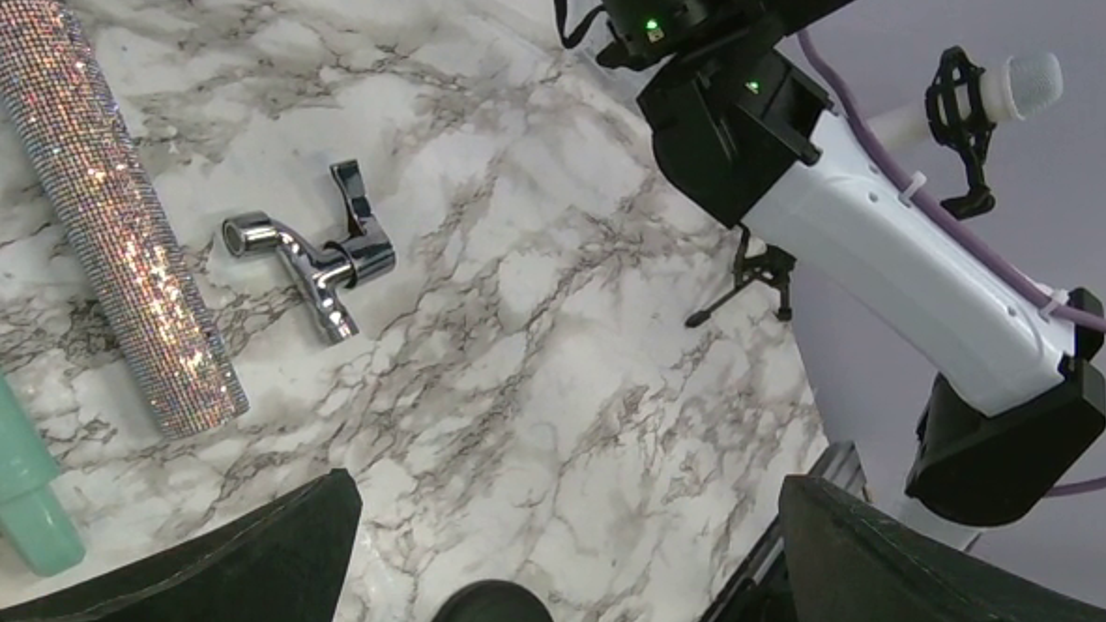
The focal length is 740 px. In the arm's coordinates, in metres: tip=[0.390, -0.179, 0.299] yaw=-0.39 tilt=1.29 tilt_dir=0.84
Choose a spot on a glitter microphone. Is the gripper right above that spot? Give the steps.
Glitter microphone: pixel (57, 94)
Spot straight below the gripper: (129, 550)
Gap right in the image ~ -0.065 m
Gap up in the image ~ 0.177 m
Image right, in the arm's axes = (cos(yaw), sin(yaw)) = (cos(-0.39), sin(-0.39)) = (0.925, -0.380)
Image up, in the arm's axes = (-sin(yaw), cos(yaw)) = (0.380, 0.925)
Move = gap right * image right + gap up * image up = -0.065 * (0.925, -0.380) + 0.177 * (0.380, 0.925) = (0.007, 0.188) m
Goal = tip + move = (0.390, -0.179) + (0.007, 0.188) = (0.397, 0.009) m
Length of the move = sqrt(0.007**2 + 0.188**2) = 0.188 m
Lined up (within 0.02 m)? 0.188 >= 0.02, so no
